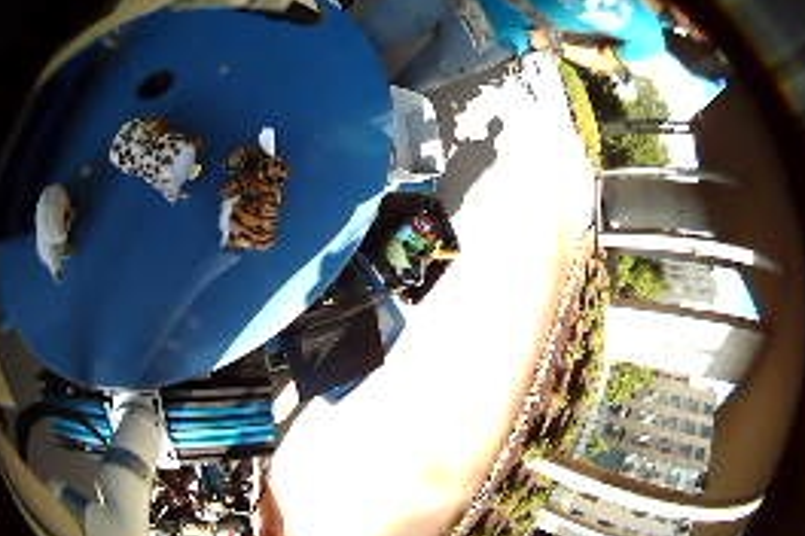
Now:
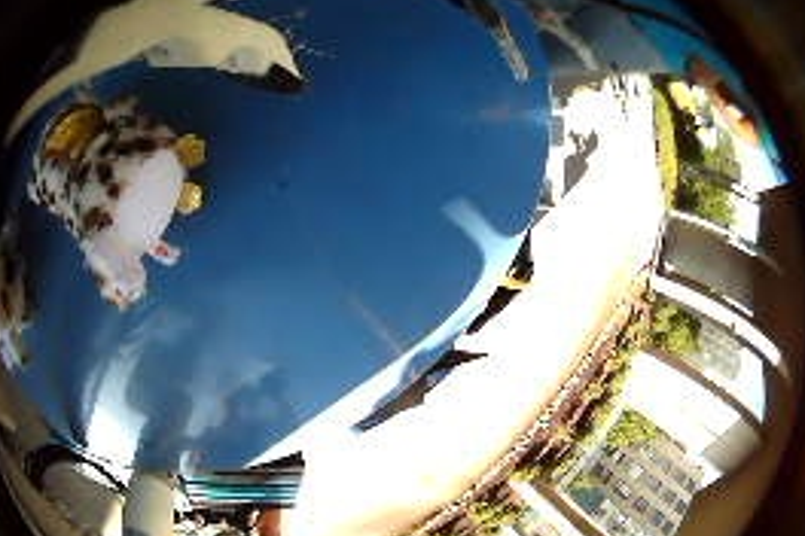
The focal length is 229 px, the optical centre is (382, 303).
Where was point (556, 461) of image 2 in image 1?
[562, 430]
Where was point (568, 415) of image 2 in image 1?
[557, 383]
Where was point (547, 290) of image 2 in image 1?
[486, 271]
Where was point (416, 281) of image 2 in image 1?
[311, 208]
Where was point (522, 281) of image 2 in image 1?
[450, 250]
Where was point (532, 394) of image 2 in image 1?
[513, 374]
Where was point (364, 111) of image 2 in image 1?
hidden
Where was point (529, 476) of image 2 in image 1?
[541, 452]
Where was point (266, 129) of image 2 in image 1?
[226, 144]
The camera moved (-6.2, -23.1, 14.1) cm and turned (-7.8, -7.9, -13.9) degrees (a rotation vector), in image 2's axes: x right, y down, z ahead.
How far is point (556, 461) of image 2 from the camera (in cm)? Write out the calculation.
In image 1: (562, 430)
Lens distortion: too large to triangulate
Depth by eye ≈ 373.0 cm
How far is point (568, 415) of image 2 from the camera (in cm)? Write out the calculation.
In image 1: (557, 383)
Lens distortion: too large to triangulate
Depth by eye ≈ 383.7 cm
